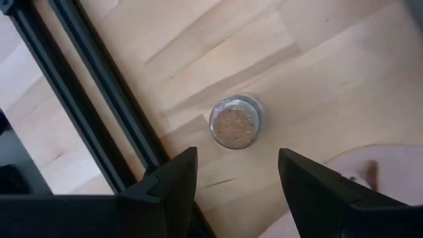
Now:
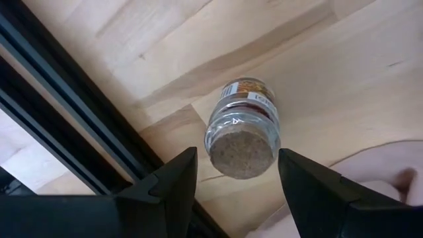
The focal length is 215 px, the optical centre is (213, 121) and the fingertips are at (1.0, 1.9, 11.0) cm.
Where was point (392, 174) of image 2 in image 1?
[366, 174]
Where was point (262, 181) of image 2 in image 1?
[258, 187]
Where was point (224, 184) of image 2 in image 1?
[224, 191]
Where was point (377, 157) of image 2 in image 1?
[353, 159]
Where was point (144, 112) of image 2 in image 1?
[167, 120]
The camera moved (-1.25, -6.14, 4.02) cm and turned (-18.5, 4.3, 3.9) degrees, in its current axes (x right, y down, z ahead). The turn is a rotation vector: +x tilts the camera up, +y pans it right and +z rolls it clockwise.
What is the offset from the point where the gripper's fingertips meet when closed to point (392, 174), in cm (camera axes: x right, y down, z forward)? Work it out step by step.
In image 1: (366, 174)
Lens distortion: small
Corrected for the turn = (366, 174) rotated by (18.5, -4.3, -3.9) degrees = (341, 93)
Shift in y = 93 − 174 = -81 px
Pixels from centre = 93 − 121 = -28 px
Depth = (focal length × move down − pixels from centre × move ahead) ÷ shift = (215 × (-6.14) − (-28) × 4.02) ÷ (-81) = (-1320.1 − (-112.56)) ÷ (-81) = -1207.54 ÷ (-81) = 14.9 cm
Right of the camera ≈ 12.6 cm
Down from the camera ≈ 3.7 cm
Offset = (right, down, depth) − fingertips = (12.6, 3.7, 14.9) − (1.0, 1.9, 11.0) = (11.6, 1.8, 3.9) cm
Between the fingers? no
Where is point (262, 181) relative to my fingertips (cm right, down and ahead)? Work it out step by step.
In image 1: (258, 187)
Lens distortion: small
Corrected for the turn = (258, 187) rotated by (18.5, -4.3, -3.9) degrees = (242, 113)
Shift in y = 113 − 181 = -68 px
Pixels from centre = 113 − 121 = -8 px
Depth = (focal length × move down − pixels from centre × move ahead) ÷ shift = (215 × (-6.14) − (-8) × 4.02) ÷ (-68) = (-1320.1 − (-32.16)) ÷ (-68) = -1287.94 ÷ (-68) = 18.9 cm
Right of the camera = (x − centre x) × depth ÷ focal length = (262 − 213) × 18.9 ÷ 215 = 4.3 cm
Down from the camera = (y − centre y) × depth ÷ focal length = (181 − 121) × 18.9 ÷ 215 = 5.3 cm
Offset = (right, down, depth) − fingertips = (4.3, 5.3, 18.9) − (1.0, 1.9, 11.0) = (3.3, 3.4, 7.9) cm
Between the fingers? no
